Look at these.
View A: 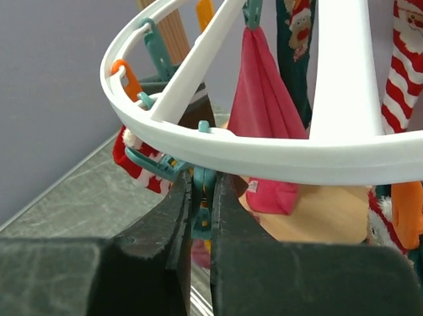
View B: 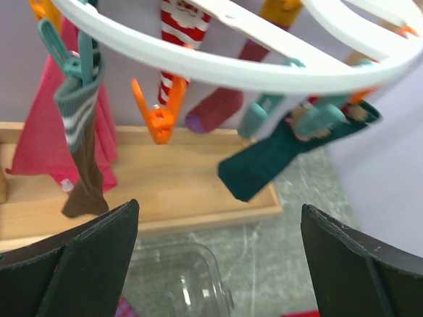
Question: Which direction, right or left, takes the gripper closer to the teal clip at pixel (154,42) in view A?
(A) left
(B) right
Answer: A

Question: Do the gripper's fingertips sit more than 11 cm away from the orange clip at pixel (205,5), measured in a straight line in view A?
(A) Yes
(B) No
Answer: A

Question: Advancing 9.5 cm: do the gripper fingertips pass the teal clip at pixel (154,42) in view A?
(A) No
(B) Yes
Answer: A

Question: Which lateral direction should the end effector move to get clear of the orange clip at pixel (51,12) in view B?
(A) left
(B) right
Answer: B

